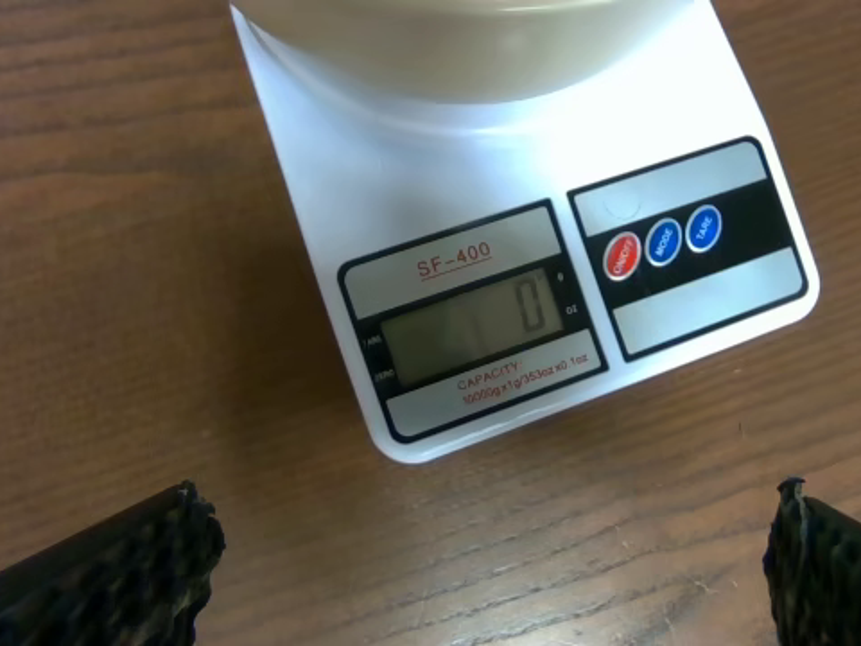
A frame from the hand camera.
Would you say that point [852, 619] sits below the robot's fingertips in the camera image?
yes
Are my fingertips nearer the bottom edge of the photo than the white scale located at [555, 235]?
yes
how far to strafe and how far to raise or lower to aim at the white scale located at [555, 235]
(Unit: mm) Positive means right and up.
(18, 18)
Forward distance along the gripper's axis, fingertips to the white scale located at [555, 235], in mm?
100
